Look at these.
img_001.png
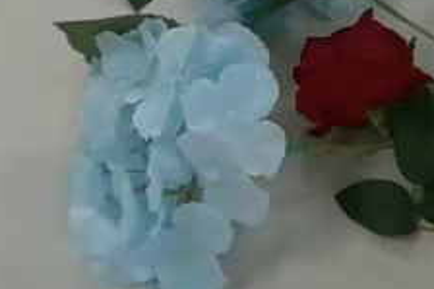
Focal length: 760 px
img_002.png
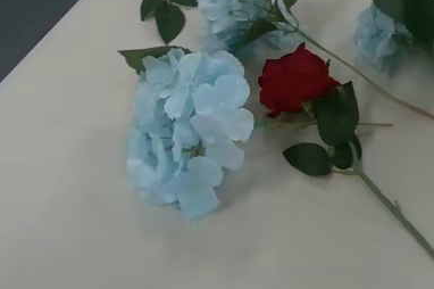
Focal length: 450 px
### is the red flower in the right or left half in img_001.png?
Right

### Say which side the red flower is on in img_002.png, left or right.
Right

